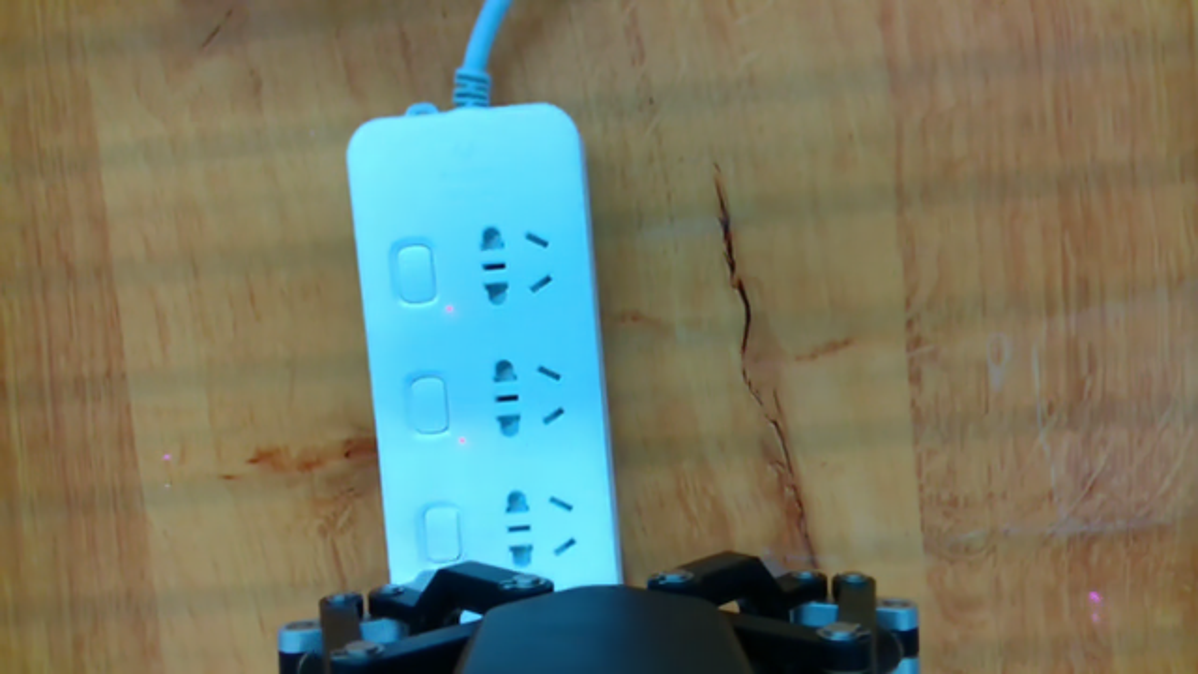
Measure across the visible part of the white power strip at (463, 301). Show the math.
Real size ≈ 7.4 cm
Endpoints: (363, 312), (594, 287)
Size in the image = sqrt((594 - 363)^2 + (312 - 287)^2) = 232 px
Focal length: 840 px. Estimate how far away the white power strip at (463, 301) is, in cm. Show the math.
Depth = focal length * real size / size in the image = 840 * 7.4 / 232 = 26.8 cm
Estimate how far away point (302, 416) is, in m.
0.30
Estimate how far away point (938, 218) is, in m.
0.29
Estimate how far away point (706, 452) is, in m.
0.30
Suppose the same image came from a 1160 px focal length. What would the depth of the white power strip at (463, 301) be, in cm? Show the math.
Depth = focal length * real size / size in the image = 1160 * 7.4 / 232 = 37.0 cm
